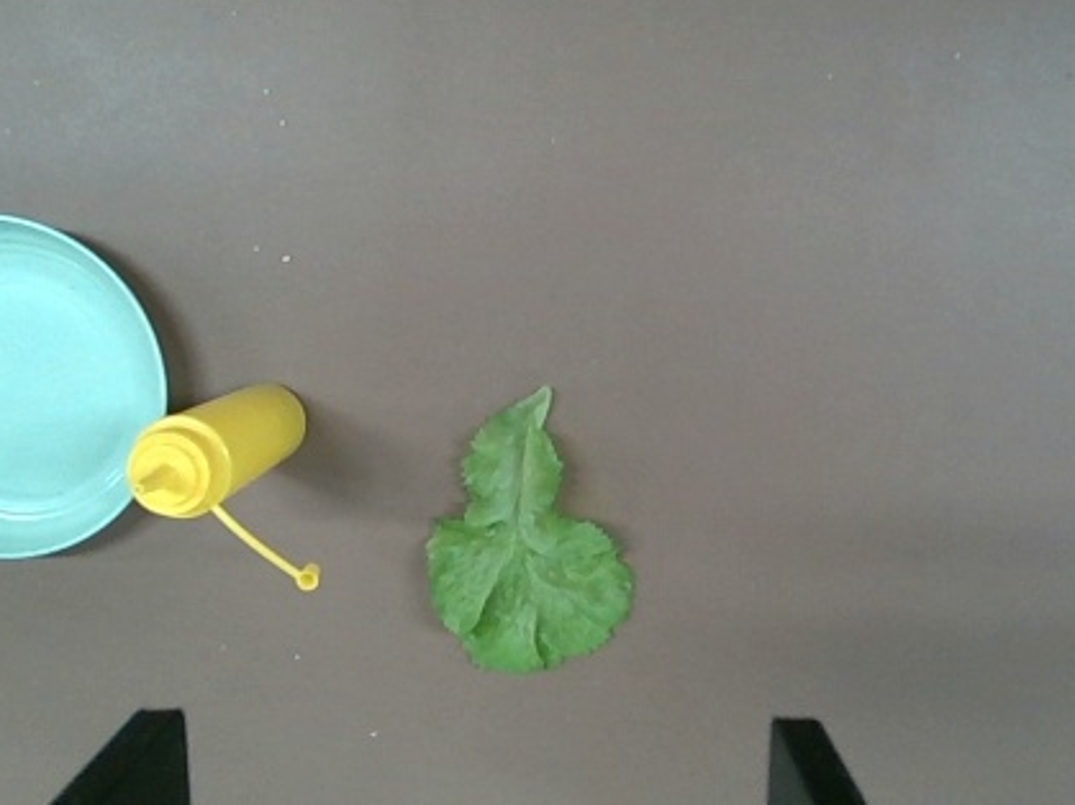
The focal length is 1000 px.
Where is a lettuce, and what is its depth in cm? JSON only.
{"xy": [532, 549], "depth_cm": 58.3}
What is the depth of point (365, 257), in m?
0.575
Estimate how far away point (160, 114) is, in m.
0.566
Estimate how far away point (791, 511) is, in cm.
59.2
